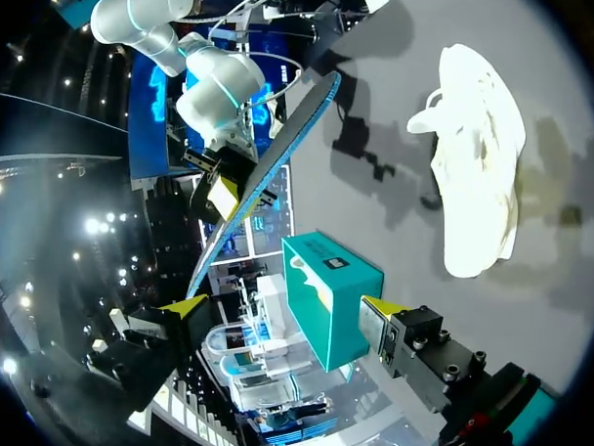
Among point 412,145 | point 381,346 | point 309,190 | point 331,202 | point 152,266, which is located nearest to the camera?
point 381,346

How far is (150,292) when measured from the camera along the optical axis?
4818 millimetres

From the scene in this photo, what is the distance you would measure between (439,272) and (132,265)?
248.17 inches

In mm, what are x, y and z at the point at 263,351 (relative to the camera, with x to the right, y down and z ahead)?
(-953, 3660, 5029)

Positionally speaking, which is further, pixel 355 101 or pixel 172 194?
pixel 172 194

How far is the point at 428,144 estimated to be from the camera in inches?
10.81

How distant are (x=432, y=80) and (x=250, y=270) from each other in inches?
255.98

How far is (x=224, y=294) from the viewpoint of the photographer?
6.050 metres

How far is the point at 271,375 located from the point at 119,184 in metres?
6.633

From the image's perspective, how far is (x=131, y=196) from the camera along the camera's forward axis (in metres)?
4.228

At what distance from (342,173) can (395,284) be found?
32.0 centimetres

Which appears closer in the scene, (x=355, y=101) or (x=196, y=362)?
(x=355, y=101)

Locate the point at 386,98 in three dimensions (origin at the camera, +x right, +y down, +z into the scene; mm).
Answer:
(180, -251, 333)

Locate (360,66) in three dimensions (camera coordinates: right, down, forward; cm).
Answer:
(15.1, -36.7, 36.4)

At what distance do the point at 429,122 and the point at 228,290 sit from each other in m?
6.789

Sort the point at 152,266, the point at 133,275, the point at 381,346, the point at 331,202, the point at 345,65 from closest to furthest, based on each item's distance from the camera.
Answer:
the point at 381,346 → the point at 345,65 → the point at 331,202 → the point at 133,275 → the point at 152,266

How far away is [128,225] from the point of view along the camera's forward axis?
4195 millimetres

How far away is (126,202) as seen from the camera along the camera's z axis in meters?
4.089

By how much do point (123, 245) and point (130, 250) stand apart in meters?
0.273

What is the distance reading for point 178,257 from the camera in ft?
17.193

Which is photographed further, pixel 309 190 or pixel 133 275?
pixel 133 275

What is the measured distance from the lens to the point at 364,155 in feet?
1.463

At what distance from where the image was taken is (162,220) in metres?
4.930
